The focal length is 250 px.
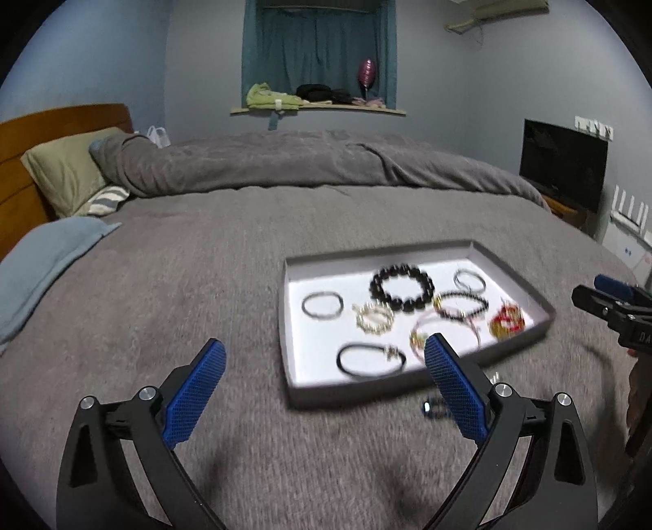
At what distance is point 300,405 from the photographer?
0.17m

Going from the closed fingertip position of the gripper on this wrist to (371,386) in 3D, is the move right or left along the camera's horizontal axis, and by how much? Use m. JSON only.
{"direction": "right", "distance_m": 0.032}

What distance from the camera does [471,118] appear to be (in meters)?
1.85

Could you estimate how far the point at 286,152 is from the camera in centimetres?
77.2

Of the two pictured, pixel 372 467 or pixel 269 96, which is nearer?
pixel 372 467

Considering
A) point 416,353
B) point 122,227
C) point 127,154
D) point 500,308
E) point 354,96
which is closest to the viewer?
point 416,353

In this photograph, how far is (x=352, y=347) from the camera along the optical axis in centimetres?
22.8

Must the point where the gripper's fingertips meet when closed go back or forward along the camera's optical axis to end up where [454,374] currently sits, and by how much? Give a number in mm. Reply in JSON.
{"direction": "back", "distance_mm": 51}

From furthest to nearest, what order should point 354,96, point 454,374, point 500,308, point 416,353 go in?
point 354,96
point 500,308
point 416,353
point 454,374

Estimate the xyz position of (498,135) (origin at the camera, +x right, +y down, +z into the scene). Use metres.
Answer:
(1.437, -1.114, 1.507)

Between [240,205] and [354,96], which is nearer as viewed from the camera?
[240,205]

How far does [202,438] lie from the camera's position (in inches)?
5.40

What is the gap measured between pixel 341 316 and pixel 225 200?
52.3 cm

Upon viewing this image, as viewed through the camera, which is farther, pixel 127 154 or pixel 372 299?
pixel 127 154

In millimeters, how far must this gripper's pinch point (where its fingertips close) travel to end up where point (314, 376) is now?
90

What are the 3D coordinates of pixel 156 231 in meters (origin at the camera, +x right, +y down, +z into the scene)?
(-0.389, -0.088, 0.480)

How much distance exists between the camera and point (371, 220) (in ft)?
1.66

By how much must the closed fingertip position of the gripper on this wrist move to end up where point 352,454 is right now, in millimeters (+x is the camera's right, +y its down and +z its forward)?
(18, 91, 6)

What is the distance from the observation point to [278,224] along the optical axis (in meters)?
0.49

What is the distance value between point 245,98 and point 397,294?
2270 mm

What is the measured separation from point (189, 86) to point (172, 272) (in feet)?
7.42

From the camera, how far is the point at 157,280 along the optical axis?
321 millimetres

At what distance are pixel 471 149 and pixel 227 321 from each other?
8.651ft

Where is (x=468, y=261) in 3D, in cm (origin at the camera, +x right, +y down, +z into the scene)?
(22.7, -1.2, 35.3)

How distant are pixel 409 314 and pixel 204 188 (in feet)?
2.41

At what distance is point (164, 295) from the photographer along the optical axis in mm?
293

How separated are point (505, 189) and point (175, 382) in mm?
1066
